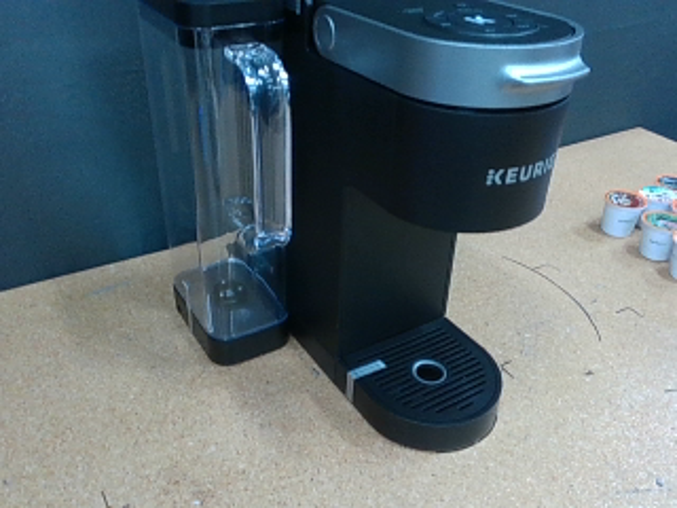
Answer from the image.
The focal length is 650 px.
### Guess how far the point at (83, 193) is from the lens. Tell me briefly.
The point at (83, 193) sits 65.3 cm from the camera.

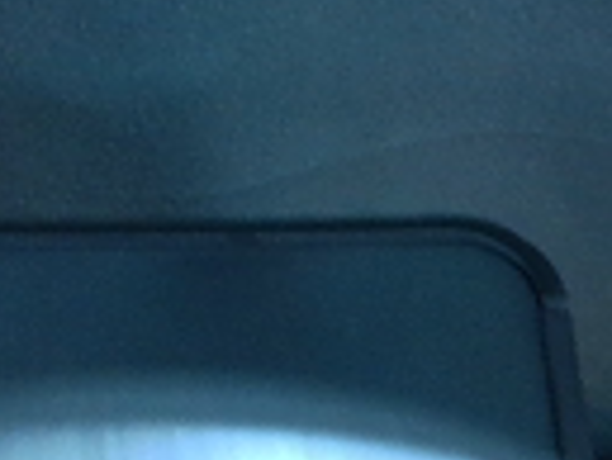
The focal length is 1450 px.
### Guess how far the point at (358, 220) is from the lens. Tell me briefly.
The point at (358, 220) sits 25.7 cm from the camera.

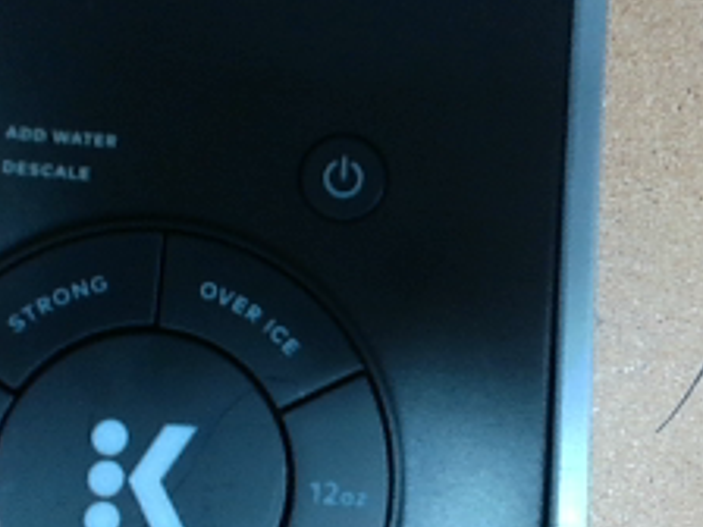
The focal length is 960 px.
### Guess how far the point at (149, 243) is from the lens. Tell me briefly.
The point at (149, 243) sits 12.9 cm from the camera.

